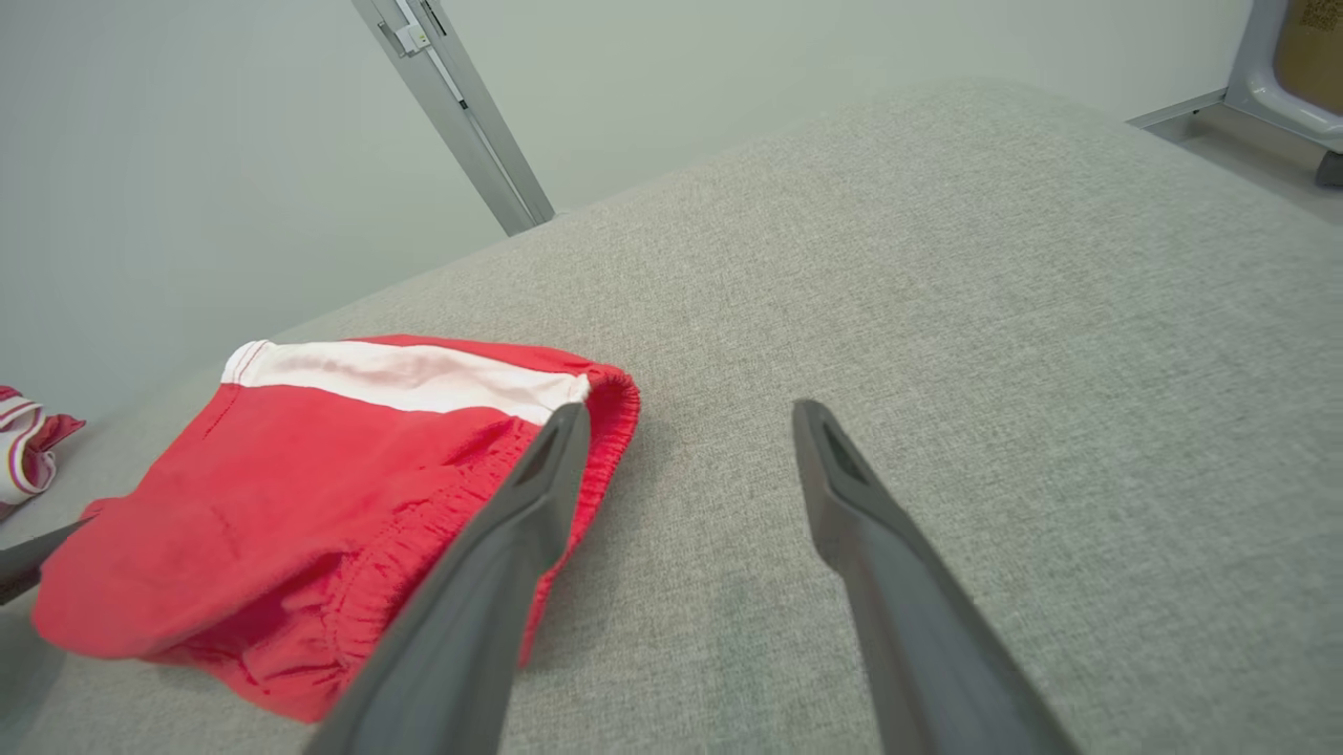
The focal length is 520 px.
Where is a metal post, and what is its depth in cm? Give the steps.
Location: (463, 114)
Edge pixels: (431, 122), (486, 87)
Size in the image = √((486 - 431)² + (122 - 87)²) = 65 px
True size ≈ 7.1 cm
Distance from the camera = focal length · true size / size in the image = 520 · 7.1 / 65 = 56.8 cm
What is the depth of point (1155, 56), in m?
0.63
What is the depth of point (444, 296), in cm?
32.4
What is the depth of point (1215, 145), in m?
0.69
